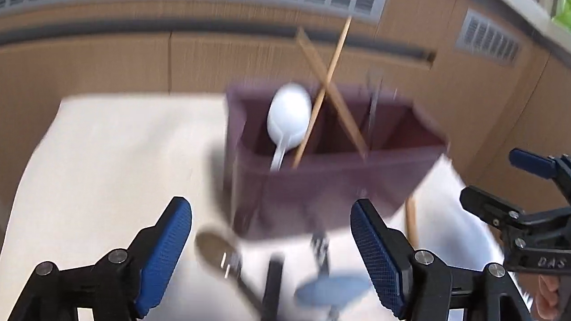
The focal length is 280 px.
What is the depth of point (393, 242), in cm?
7.9
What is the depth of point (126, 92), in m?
0.354
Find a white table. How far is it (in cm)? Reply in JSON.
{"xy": [98, 182], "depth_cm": 23.5}
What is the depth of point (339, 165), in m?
0.170
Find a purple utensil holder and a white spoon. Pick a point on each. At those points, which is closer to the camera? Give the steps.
Purple utensil holder: pixel (326, 182), depth ≈ 17.9 cm
White spoon: pixel (289, 115), depth ≈ 21.4 cm
Depths: 17.9 < 21.4
Closer to the camera: purple utensil holder
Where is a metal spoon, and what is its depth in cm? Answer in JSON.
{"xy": [220, 251], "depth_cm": 20.9}
